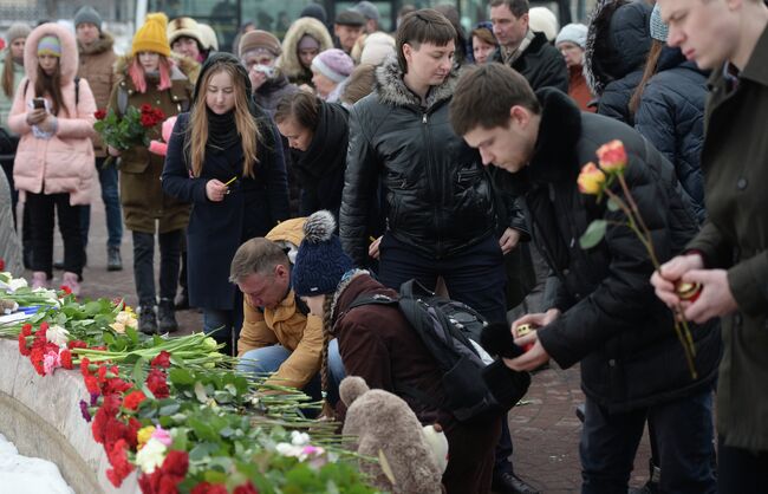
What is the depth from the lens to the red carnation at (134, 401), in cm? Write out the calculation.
Edges: (140, 391), (126, 408)
Actual size across the view: about 7.1 cm
Size in the image = sqrt((140 - 126)^2 + (408 - 391)^2) = 22 px
Focal length: about 1360 px
Distance = focal length * actual size / size in the image = 1360 * 7.1 / 22 = 438.9 cm
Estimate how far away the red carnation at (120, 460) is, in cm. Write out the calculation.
Edges: (121, 439), (117, 487)
Actual size across the view: about 14.3 cm
Size in the image = sqrt((121 - 117)^2 + (487 - 439)^2) = 48 px
Distance = focal length * actual size / size in the image = 1360 * 14.3 / 48 = 405.2 cm
